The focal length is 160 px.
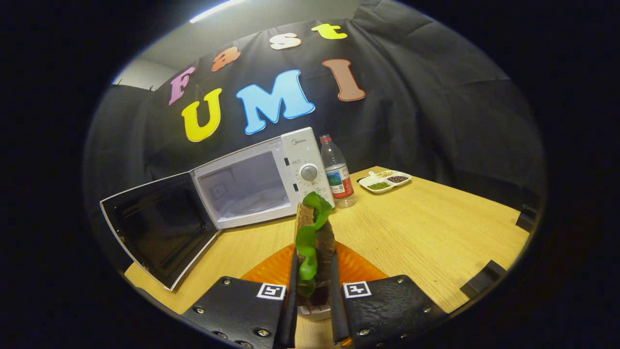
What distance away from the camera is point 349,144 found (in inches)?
27.39

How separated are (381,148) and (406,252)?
628 mm

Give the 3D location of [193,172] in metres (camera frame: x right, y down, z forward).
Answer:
(-0.365, -0.028, 0.380)

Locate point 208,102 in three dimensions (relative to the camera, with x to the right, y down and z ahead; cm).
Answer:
(-58.2, -49.5, 62.2)

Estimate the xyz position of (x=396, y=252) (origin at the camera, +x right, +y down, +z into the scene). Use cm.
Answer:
(12.9, 12.8, 20.0)

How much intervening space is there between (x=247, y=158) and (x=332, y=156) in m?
0.222

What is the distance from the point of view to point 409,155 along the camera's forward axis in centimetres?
67.7

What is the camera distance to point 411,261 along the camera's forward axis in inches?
6.60

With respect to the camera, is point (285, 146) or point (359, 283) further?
point (285, 146)

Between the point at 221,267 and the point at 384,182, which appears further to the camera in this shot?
the point at 384,182

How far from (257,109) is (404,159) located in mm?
763

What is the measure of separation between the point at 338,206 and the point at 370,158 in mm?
410

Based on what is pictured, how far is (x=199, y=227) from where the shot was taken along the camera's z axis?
36.9cm

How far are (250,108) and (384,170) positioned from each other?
0.699 metres

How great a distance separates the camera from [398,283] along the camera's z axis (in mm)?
58

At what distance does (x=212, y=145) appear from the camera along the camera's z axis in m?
0.680

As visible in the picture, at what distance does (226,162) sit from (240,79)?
2.013ft

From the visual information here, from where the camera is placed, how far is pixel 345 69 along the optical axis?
586 millimetres

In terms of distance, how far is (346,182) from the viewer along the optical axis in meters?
0.409

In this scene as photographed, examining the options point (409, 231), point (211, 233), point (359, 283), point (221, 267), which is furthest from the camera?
point (211, 233)

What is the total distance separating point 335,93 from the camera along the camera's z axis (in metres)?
0.621

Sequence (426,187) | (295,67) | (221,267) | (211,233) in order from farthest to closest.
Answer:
(295,67) → (211,233) → (426,187) → (221,267)

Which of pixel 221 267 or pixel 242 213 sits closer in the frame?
pixel 221 267
